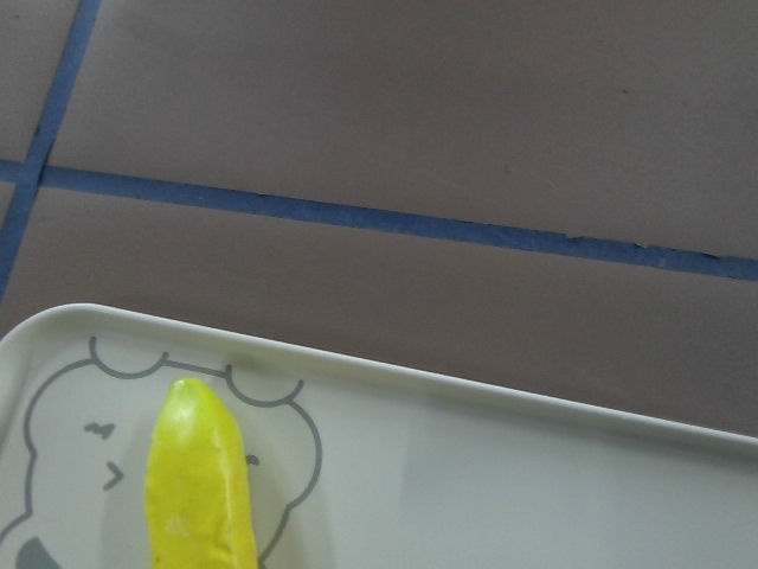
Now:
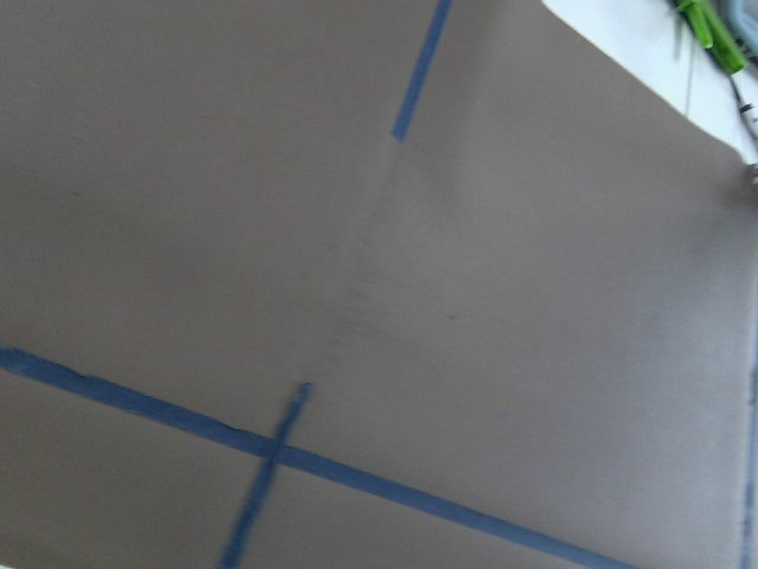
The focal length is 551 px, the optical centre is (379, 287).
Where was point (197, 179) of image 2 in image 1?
[670, 43]
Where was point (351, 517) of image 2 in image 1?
out of view
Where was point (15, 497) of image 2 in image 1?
[646, 377]
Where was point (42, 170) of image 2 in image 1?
[541, 74]
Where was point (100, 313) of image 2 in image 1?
[643, 194]
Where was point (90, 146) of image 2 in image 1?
[569, 40]
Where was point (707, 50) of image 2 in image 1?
out of view
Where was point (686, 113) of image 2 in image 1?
out of view
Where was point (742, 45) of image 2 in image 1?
out of view
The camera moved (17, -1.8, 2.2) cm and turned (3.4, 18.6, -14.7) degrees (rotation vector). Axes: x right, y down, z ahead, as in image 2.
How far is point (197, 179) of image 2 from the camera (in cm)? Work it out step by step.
Match in image 1: (670, 43)
Lens distortion: small
Corrected for the turn = (670, 43) rotated by (-3.4, -18.6, 14.7) degrees = (507, 156)
Parallax in x = 507 - 197 = 310 px
Pixels from centre = 507 - 379 = 128 px
Depth = (focal length * move right - pixels from centre * move ahead) / parallax = (551 * 17 - 128 * 2.2) / 310 = (9367 - 281.6) / 310 = 9085.4 / 310 = 29.3 cm
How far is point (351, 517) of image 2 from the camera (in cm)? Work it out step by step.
Match in image 1: out of view, so can't triangulate
Depth by eye ≈ 29.0 cm
